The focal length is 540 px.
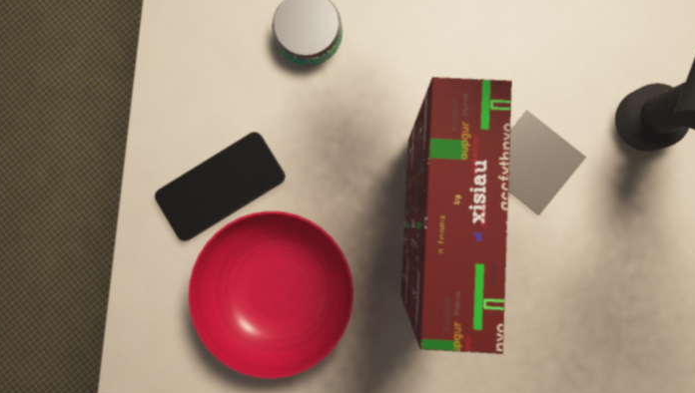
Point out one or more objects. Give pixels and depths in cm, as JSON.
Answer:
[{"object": "bowl", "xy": [271, 294], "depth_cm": 66.5}, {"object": "phone", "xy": [220, 186], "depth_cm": 67.1}, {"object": "box", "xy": [457, 215], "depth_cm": 38.0}, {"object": "tile", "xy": [539, 162], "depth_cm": 65.7}]

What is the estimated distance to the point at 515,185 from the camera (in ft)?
2.16

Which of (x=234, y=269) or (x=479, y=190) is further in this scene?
(x=234, y=269)

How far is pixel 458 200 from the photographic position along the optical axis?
381 mm

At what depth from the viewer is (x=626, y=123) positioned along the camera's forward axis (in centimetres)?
62.7

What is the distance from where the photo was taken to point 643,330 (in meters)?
0.64

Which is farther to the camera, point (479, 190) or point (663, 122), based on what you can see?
point (663, 122)

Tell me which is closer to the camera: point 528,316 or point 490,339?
point 490,339

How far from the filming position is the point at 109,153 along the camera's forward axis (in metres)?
1.38

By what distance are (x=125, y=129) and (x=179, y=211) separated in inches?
32.28

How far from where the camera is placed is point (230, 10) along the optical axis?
691mm

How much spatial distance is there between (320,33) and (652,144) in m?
0.41

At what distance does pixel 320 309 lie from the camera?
0.66 meters

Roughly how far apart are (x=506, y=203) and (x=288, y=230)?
1.089 feet

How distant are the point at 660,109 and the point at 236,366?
55.1 centimetres

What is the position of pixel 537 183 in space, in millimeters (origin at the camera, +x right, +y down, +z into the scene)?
(234, -16, 656)

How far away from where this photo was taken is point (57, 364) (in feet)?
4.47

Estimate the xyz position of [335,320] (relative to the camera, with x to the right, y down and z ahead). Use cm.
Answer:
(-1.5, 14.6, 63.7)
